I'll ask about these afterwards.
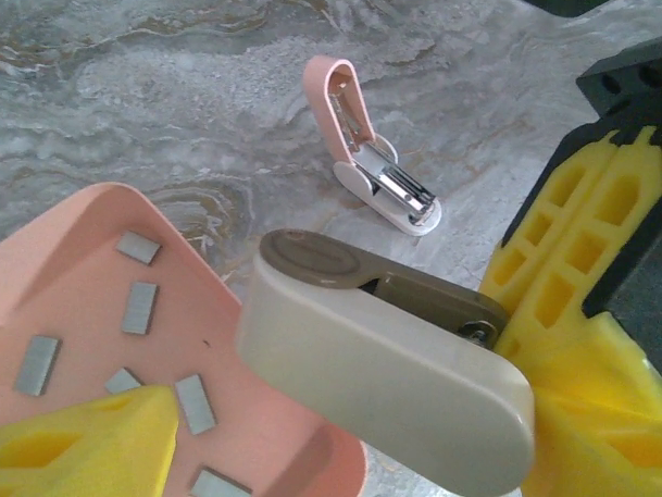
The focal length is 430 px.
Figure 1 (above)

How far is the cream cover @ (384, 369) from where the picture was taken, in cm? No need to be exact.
8cm
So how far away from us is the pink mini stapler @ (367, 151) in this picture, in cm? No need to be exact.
24cm
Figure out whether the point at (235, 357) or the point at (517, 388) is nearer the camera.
the point at (517, 388)
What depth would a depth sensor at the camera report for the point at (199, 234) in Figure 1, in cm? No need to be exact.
24cm
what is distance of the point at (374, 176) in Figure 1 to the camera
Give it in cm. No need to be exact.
23cm
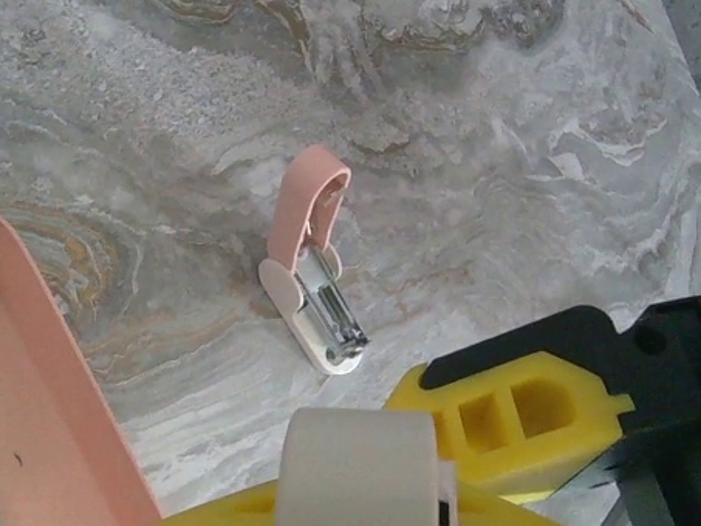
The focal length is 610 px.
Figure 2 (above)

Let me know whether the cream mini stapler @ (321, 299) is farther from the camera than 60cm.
nope
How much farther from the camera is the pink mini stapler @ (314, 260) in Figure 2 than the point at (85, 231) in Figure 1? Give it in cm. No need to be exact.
5cm
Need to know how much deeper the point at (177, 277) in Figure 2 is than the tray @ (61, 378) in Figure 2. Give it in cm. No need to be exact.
5cm
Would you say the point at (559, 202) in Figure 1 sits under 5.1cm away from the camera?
nope
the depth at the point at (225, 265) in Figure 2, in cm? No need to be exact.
27cm
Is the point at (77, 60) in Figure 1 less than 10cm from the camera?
nope
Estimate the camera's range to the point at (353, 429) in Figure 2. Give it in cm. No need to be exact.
6cm
